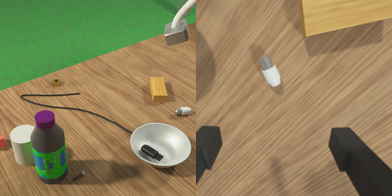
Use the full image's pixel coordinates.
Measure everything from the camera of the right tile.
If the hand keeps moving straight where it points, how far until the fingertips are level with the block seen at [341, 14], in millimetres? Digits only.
76

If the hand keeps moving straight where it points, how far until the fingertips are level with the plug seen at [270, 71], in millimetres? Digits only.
76

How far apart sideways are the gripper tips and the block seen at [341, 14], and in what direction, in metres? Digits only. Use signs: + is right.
+0.058

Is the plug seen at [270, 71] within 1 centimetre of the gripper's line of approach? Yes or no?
No

